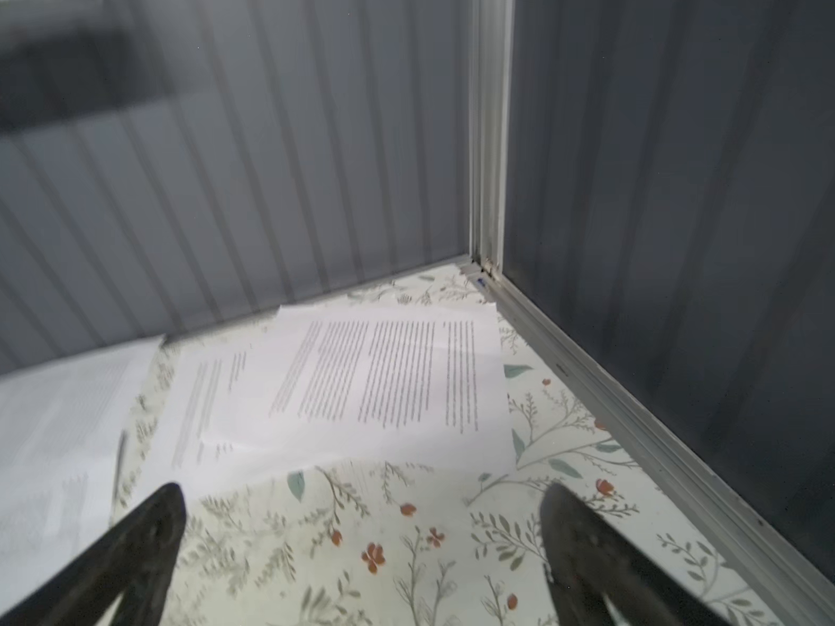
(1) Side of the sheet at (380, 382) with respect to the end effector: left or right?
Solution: right
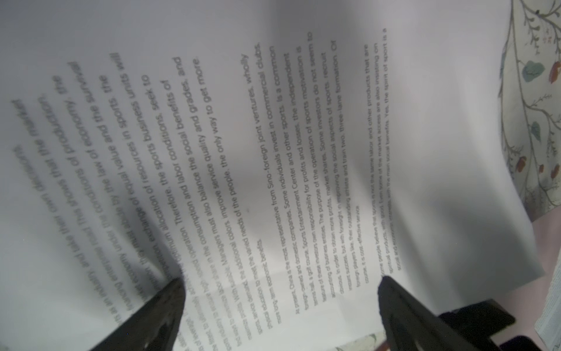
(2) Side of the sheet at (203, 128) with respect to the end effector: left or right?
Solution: left
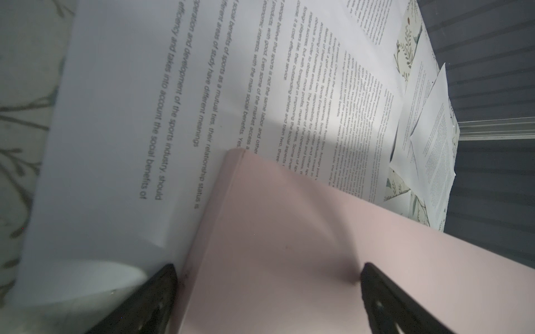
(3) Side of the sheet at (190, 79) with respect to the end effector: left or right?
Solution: left
